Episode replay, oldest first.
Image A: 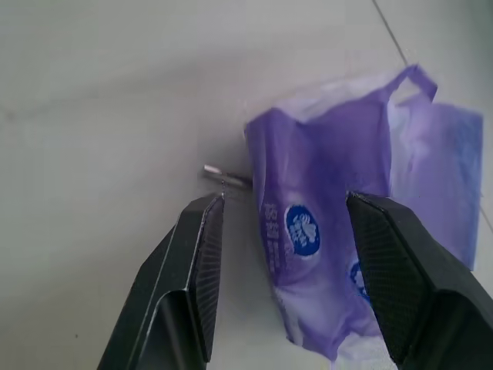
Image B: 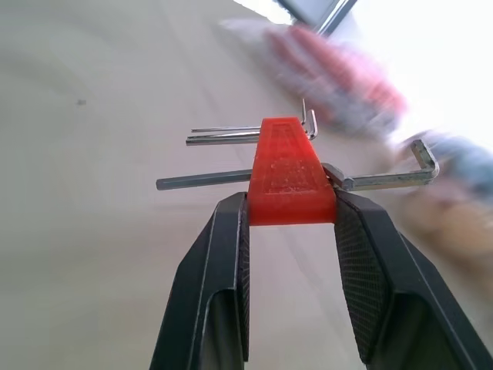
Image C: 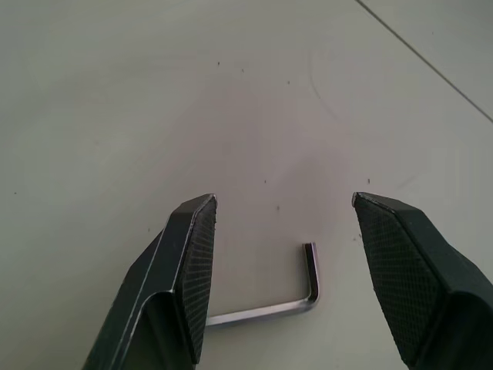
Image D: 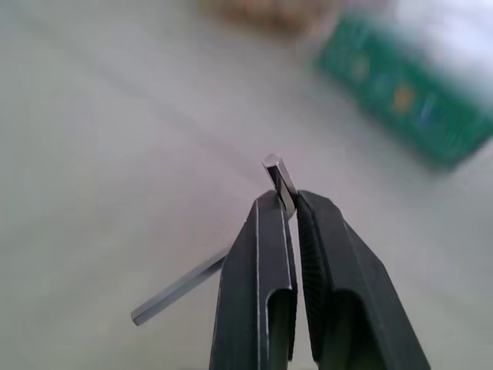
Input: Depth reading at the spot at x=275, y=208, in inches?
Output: About 3.3 inches.
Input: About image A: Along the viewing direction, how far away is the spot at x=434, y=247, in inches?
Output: About 2.6 inches.
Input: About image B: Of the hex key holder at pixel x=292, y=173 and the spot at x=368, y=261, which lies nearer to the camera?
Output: The spot at x=368, y=261.
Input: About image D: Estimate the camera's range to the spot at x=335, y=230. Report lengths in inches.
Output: About 2.8 inches.
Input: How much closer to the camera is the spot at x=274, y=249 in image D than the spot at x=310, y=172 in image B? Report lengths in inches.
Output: 1.4 inches.
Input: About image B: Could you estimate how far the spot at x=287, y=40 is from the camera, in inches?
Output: About 16.6 inches.
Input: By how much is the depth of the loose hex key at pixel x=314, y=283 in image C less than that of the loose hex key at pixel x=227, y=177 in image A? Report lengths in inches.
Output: 1.9 inches.
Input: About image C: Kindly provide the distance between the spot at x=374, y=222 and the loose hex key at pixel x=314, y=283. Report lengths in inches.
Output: About 1.6 inches.
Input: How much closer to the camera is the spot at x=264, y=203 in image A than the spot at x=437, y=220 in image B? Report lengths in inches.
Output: 6.8 inches.
